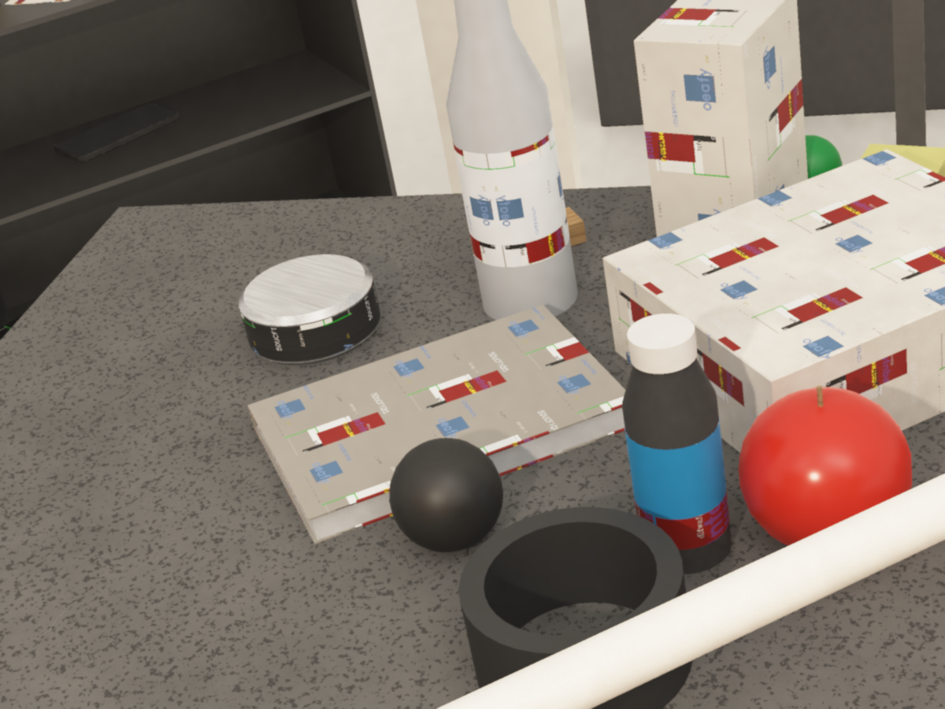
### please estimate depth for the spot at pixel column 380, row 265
~108.7 centimetres

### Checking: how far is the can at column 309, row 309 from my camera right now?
~97.5 centimetres

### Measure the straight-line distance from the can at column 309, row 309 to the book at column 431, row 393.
~11.2 centimetres

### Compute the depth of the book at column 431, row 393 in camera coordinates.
~90.8 centimetres

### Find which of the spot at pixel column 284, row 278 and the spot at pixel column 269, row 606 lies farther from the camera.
the spot at pixel column 284, row 278

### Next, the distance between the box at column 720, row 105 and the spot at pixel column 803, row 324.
~17.4 centimetres

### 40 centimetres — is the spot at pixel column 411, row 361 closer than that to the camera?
no

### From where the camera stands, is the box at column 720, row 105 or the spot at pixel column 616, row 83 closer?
the box at column 720, row 105

